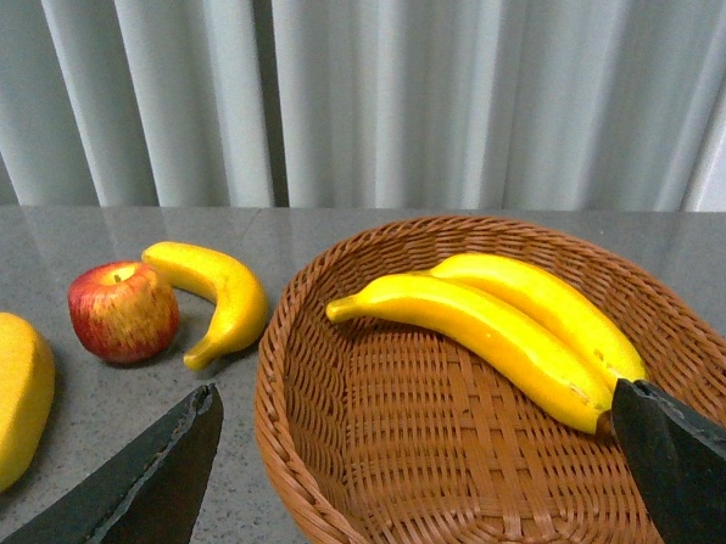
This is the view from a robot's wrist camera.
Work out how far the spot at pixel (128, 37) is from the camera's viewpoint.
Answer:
Approx. 550 mm
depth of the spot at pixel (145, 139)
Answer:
Approx. 642 mm
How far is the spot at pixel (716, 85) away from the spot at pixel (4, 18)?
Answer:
Approx. 834 mm
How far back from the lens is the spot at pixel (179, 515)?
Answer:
Approx. 82 mm
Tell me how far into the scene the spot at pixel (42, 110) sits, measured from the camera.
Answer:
Approx. 615 mm
